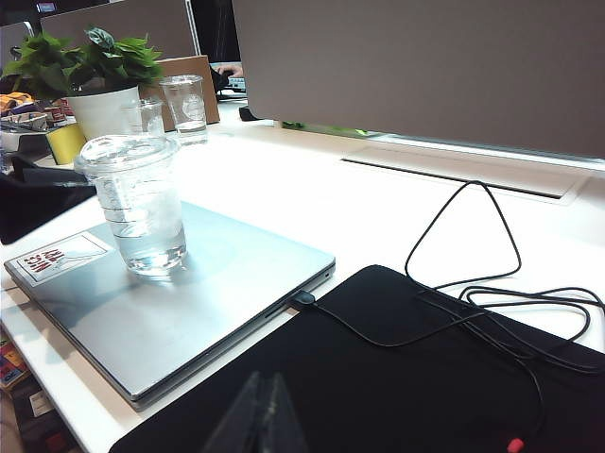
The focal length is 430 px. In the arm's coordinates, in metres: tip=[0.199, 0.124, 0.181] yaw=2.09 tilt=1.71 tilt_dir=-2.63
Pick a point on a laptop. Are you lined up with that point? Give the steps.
Laptop: pixel (147, 330)
Where the gripper would land if lowered vertically: below the picture
Error right in the picture ≈ -0.142 m
Error up in the picture ≈ 0.224 m
Picture right, in the arm's axes = (cos(yaw), sin(yaw)) = (cos(2.09), sin(2.09)) = (-0.496, 0.868)
Picture up, in the arm's axes = (-sin(yaw), cos(yaw)) = (-0.868, -0.496)
Move = error right · picture right + error up · picture up = -0.142 · (-0.496, 0.868) + 0.224 · (-0.868, -0.496) = (-0.124, -0.234) m
New position = tip + move = (0.199, 0.124) + (-0.124, -0.234) = (0.075, -0.110) m
Distance to move = √((-0.124)² + (-0.234)²) = 0.265 m
Lined up (within 0.02 m)? 0.265 ≥ 0.02, so no
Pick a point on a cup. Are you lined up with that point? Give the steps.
Cup: pixel (129, 167)
Where the gripper would land if lowered vertically: below the picture
Error right in the picture ≈ -0.156 m
Error up in the picture ≈ 0.291 m
Picture right, in the arm's axes = (cos(yaw), sin(yaw)) = (cos(2.09), sin(2.09)) = (-0.496, 0.868)
Picture up, in the arm's axes = (-sin(yaw), cos(yaw)) = (-0.868, -0.496)
Move = error right · picture right + error up · picture up = -0.156 · (-0.496, 0.868) + 0.291 · (-0.868, -0.496) = (-0.175, -0.280) m
New position = tip + move = (0.199, 0.124) + (-0.175, -0.280) = (0.024, -0.156) m
Distance to move = √((-0.175)² + (-0.280)²) = 0.330 m
Lined up (within 0.02 m)? 0.330 ≥ 0.02, so no
